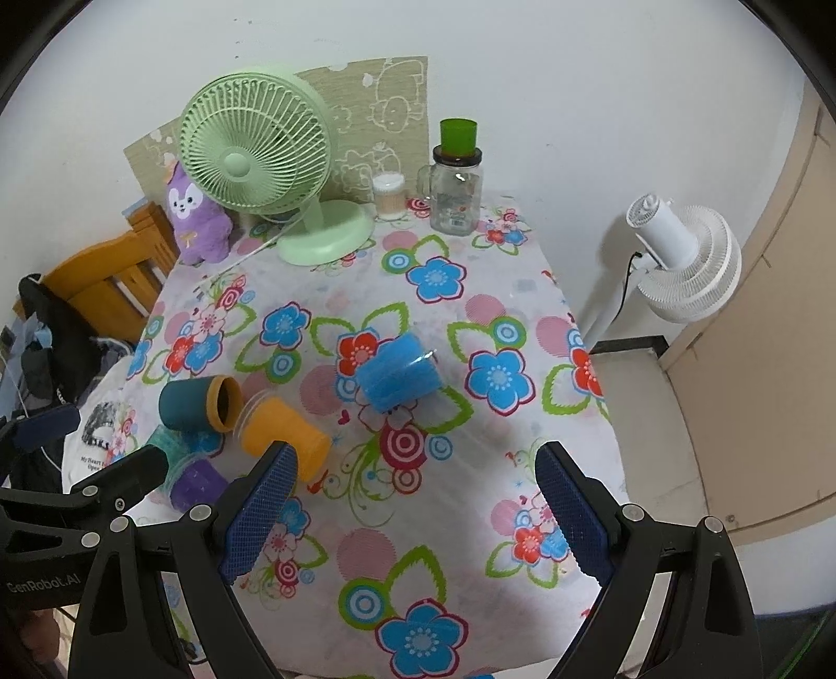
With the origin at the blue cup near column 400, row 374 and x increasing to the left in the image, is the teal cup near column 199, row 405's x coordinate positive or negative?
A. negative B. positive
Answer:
B
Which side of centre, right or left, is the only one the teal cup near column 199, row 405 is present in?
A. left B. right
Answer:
A
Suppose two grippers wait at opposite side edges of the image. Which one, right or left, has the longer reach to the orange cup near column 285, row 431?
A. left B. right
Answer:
B
